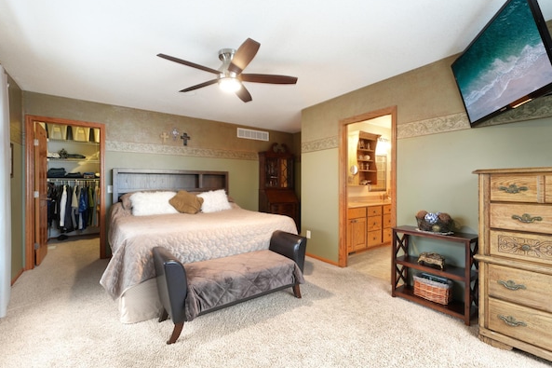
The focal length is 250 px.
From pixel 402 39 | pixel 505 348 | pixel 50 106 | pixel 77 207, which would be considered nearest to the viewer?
pixel 505 348

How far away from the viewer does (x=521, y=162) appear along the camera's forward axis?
2.22 metres

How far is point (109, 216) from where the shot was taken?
382cm

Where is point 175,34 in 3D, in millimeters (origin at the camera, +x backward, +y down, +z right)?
(-2156, -1289, -867)

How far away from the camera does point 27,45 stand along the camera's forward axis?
2.28m

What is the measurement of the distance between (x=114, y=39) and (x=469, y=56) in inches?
121

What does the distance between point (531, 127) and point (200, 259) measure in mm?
3148

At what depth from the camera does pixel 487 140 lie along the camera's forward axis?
241cm

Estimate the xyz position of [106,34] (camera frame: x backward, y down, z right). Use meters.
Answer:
(-2.15, -1.29, -1.47)

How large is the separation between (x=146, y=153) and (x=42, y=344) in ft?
10.1

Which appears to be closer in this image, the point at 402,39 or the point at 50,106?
the point at 402,39

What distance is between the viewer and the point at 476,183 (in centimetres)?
249

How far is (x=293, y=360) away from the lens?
1740mm

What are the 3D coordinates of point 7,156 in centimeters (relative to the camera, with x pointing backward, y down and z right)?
(-234, -27, -256)

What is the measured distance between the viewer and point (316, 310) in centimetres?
242

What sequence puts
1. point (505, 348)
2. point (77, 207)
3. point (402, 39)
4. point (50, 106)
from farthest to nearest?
point (77, 207)
point (50, 106)
point (402, 39)
point (505, 348)

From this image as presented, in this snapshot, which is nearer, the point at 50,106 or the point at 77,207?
the point at 50,106

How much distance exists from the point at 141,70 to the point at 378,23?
8.08 feet

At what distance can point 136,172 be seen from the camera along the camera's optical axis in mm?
4192

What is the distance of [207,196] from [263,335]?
256cm

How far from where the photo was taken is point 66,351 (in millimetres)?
1774

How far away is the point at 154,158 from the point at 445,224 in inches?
169

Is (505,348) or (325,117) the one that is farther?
(325,117)
